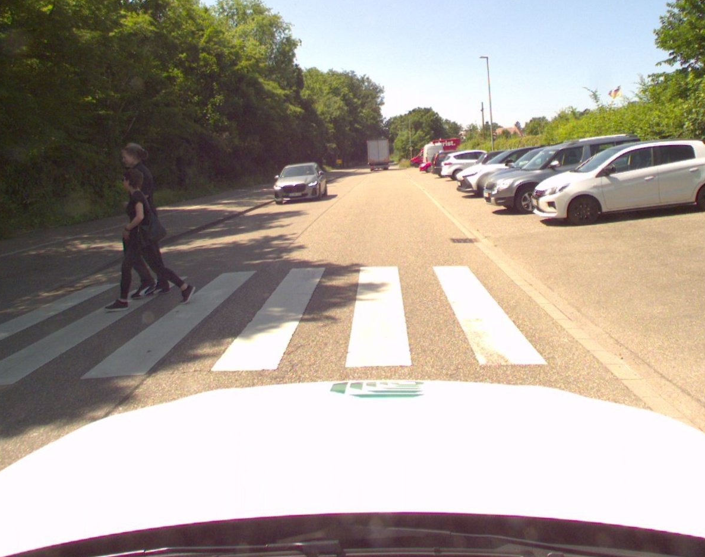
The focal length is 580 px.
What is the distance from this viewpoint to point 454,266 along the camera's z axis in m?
8.27

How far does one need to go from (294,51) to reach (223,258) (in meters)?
56.7

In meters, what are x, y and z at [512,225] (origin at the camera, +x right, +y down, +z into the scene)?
(3.38, -1.12, 12.10)

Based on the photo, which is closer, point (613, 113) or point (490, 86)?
point (613, 113)

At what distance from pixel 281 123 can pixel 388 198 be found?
30308mm

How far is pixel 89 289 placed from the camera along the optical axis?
334 inches

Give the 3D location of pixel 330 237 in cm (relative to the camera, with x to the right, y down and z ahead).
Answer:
(-43, -82, 1154)

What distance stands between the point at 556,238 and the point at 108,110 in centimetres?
2124

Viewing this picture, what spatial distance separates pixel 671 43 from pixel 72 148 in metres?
26.0

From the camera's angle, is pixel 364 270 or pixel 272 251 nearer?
pixel 364 270

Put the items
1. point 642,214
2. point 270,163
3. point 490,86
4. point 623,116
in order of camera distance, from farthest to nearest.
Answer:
point 270,163 > point 490,86 > point 623,116 > point 642,214

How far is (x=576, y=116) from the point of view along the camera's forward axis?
27515 mm

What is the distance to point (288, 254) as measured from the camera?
9.78m

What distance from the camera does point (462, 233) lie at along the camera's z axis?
11.8 m

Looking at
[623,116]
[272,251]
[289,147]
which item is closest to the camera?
[272,251]

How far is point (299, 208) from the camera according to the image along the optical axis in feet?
64.2

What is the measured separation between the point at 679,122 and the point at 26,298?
16.2m

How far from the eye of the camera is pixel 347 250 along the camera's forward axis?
9.97m

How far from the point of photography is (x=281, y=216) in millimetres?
17217

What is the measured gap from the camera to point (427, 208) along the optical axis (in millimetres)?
17275

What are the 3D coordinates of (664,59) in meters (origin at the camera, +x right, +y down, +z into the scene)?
(15.55, -10.62, 26.74)

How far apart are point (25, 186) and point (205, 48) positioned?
2211 centimetres

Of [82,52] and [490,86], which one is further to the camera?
[490,86]
